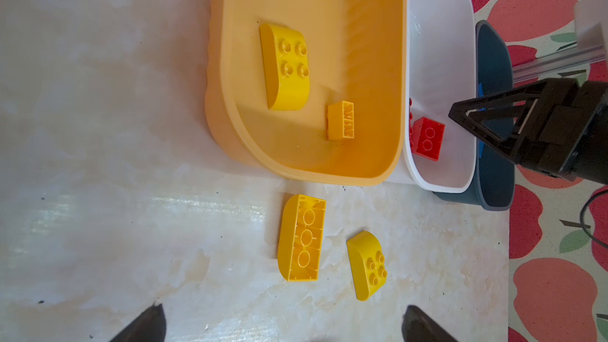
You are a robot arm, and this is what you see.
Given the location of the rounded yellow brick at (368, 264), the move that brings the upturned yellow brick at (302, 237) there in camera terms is 2.8 inches to the right, 1.4 inches down and 1.7 inches forward.
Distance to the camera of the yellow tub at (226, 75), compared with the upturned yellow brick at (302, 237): closer.
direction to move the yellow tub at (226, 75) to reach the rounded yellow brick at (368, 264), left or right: right
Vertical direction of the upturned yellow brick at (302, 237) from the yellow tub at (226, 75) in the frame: down
